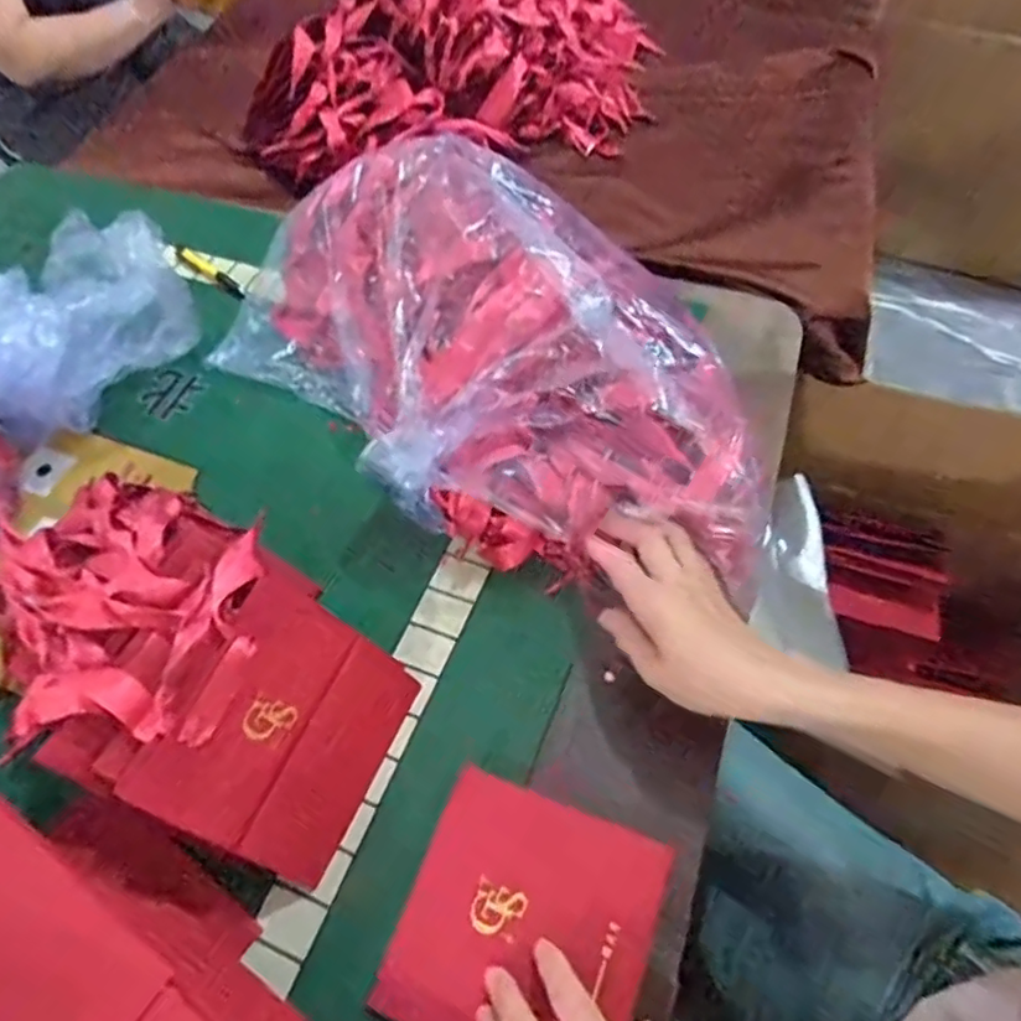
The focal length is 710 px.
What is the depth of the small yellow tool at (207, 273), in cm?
74.5
